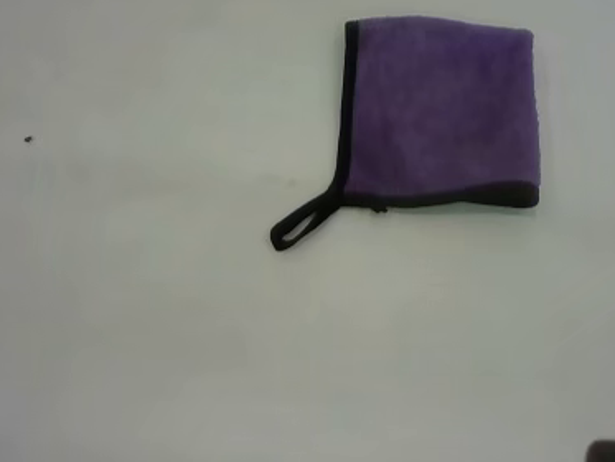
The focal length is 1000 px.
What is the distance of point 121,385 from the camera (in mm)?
500

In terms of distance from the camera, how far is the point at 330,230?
0.544 meters

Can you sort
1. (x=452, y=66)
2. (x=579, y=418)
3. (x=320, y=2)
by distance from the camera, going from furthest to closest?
(x=320, y=2) → (x=452, y=66) → (x=579, y=418)

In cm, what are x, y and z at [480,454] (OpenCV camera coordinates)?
(8.3, 10.7, 48.1)

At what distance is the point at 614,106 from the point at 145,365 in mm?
307

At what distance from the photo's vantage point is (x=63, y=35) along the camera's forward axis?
61.3 cm

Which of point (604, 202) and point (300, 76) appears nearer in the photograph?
point (604, 202)

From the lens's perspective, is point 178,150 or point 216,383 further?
point 178,150

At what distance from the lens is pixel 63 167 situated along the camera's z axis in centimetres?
56.5

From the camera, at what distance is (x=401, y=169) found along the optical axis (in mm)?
550

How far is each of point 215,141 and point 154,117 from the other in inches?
1.55

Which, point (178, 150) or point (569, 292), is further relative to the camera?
point (178, 150)

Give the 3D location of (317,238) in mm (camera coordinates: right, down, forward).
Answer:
(5, 4, 541)

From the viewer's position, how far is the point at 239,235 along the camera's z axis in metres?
0.542

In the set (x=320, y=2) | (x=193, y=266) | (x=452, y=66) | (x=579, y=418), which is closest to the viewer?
(x=579, y=418)

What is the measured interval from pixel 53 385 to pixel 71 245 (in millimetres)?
80

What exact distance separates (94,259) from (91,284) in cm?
1.5

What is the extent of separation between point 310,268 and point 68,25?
0.223m

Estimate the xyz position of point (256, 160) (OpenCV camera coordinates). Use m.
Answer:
(-0.029, -0.040, 0.566)

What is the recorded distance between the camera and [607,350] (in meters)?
0.508

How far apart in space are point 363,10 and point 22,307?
0.273 m

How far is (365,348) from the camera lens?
50.9cm

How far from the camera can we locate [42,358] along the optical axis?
0.507 m
